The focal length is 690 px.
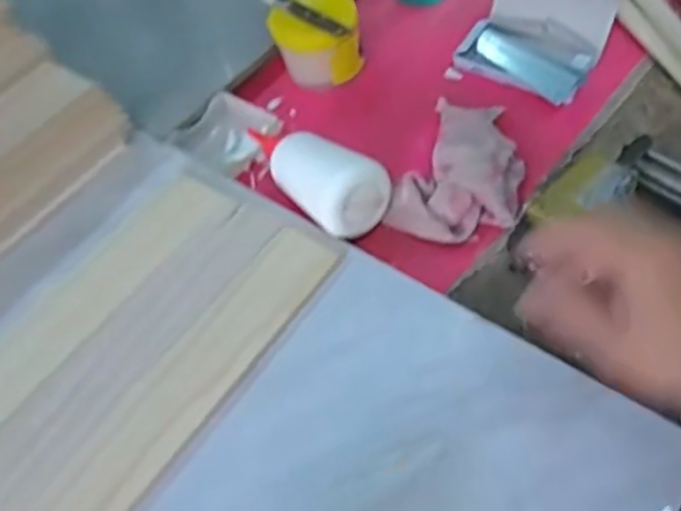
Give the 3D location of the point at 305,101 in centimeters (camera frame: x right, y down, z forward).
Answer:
(-2.9, -14.7, 68.6)

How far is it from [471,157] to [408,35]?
225mm

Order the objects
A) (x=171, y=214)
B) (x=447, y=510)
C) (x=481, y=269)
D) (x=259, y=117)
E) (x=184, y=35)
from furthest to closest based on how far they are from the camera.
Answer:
(x=184, y=35) → (x=259, y=117) → (x=171, y=214) → (x=481, y=269) → (x=447, y=510)

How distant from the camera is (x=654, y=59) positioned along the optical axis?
0.607 meters

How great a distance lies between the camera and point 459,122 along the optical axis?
1.924 ft

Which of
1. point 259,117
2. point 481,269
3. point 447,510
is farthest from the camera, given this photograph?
point 259,117

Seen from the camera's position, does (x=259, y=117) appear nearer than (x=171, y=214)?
No

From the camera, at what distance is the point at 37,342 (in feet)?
1.833

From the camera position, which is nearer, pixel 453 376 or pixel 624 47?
pixel 453 376

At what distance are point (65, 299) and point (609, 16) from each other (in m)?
0.534

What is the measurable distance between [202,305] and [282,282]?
0.195 ft

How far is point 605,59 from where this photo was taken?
0.627 metres

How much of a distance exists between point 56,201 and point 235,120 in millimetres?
170

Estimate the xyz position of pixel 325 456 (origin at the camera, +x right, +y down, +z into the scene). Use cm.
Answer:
(-0.7, 13.0, 45.9)

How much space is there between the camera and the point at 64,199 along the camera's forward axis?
0.626 meters

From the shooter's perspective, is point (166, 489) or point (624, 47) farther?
point (624, 47)

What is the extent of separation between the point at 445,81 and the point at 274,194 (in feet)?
0.657

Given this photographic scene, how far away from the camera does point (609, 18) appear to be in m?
0.631

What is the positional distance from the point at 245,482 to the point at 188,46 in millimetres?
447

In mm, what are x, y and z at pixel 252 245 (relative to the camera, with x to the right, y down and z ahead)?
(-63, -8, 561)

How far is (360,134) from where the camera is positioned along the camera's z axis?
2.107 feet

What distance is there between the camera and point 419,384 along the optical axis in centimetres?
46.6

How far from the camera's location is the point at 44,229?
2.025ft
